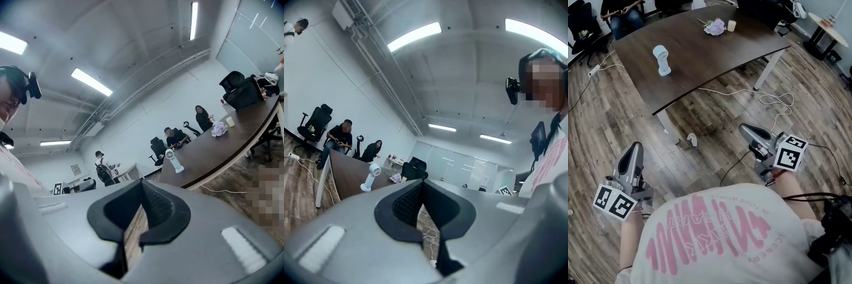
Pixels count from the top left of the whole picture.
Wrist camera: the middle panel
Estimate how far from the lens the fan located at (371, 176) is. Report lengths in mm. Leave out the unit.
435
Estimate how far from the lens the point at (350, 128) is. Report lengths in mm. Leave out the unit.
1439
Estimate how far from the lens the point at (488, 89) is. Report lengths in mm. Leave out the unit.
2069
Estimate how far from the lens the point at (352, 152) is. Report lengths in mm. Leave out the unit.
2131
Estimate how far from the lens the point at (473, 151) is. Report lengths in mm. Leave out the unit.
3833
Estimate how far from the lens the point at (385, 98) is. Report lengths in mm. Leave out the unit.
2771
